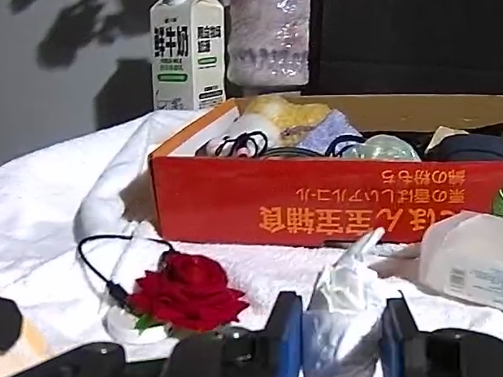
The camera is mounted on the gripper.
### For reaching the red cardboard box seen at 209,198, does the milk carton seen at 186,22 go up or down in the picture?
down

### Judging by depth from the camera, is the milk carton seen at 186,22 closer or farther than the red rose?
farther

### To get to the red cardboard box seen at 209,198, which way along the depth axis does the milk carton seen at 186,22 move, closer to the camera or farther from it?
closer

